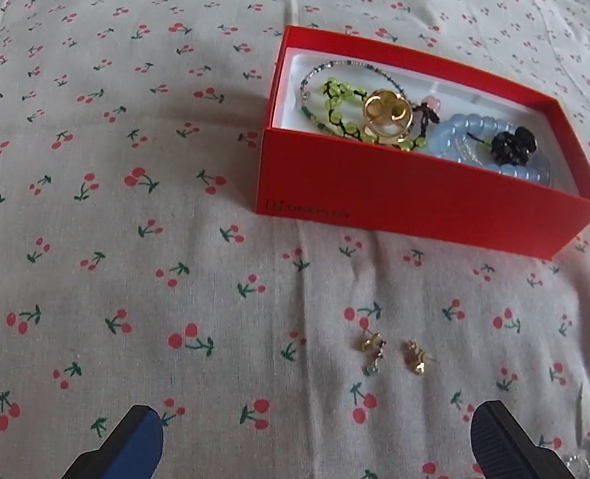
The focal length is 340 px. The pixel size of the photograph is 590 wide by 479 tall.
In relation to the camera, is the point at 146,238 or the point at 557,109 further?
the point at 557,109

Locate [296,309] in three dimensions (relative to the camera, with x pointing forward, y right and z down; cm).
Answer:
(17.9, 0.1, 3.1)

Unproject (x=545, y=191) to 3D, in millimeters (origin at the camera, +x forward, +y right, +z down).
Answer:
(170, 119, -26)

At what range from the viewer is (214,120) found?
230mm

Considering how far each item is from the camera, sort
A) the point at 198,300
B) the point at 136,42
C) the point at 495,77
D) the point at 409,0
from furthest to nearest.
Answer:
the point at 409,0 → the point at 136,42 → the point at 495,77 → the point at 198,300

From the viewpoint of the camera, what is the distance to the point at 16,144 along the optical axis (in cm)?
20.7

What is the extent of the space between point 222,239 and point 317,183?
0.167ft

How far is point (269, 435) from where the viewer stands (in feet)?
0.485

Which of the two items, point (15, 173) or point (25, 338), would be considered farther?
point (15, 173)

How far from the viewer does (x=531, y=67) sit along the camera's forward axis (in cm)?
33.4

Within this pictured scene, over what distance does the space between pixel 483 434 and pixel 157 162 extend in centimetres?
19.2

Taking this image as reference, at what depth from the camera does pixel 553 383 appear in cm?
17.1

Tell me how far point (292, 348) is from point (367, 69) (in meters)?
0.157

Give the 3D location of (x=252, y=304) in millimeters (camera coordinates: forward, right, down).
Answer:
(177, -19, 28)

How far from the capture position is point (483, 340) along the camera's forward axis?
0.182 metres

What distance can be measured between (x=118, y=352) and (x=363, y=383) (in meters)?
0.106

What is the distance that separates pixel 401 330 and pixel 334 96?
121mm

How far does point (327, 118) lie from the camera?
0.196 meters

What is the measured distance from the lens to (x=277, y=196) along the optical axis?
193 millimetres

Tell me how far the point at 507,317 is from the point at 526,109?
0.139 metres

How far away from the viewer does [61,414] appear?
0.139 metres

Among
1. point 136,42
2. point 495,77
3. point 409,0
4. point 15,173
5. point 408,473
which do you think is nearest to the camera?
point 408,473

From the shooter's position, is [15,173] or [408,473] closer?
[408,473]
